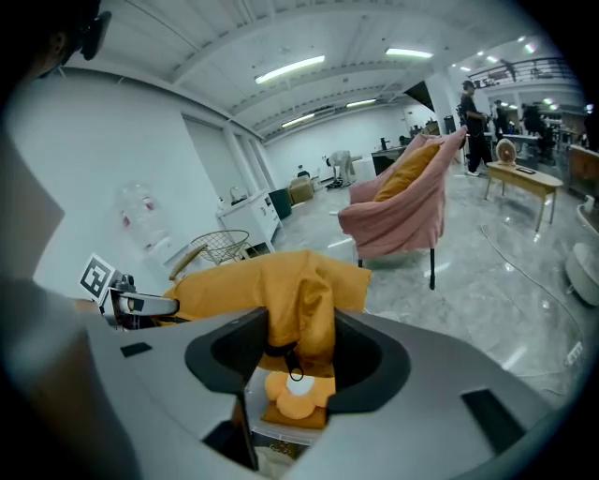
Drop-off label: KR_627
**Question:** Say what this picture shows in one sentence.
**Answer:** A gripper holds an orange-yellow cloth item in a bright white room with a pink chair and a wooden table in the background.

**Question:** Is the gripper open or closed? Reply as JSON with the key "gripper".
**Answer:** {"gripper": "closed"}

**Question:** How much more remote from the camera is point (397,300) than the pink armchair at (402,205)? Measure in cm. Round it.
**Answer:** 19 cm.

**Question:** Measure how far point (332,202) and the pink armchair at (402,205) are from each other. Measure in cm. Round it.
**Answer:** 251 cm.

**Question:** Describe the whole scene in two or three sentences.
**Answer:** This is a large indoor space with white walls, bright ceiling lights and a shiny grey floor. A gripper in the foreground is holding orange-yellow fabric, and beyond it are a pink chair with a yellow cushion, a white cabinet and a small wooden table. A person in dark clothes stands towards the back on the right.

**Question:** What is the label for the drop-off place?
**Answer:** The drop-off label is KR_627.

